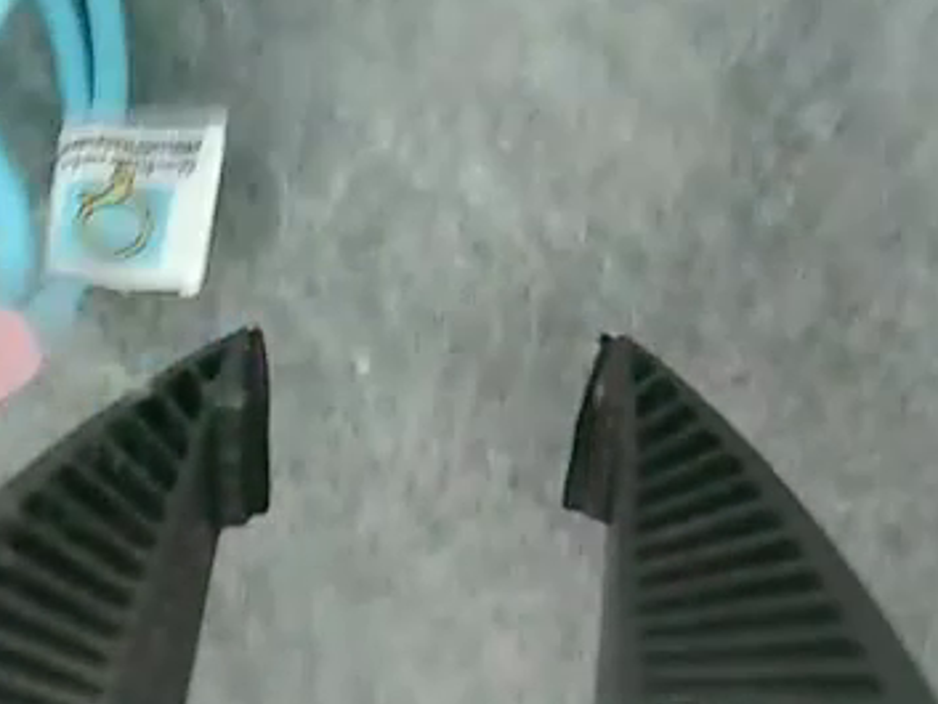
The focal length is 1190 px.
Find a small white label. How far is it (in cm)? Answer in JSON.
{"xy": [136, 197], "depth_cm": 21.5}
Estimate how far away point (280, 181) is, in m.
0.22
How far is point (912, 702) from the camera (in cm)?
8.4
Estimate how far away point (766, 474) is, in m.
0.11
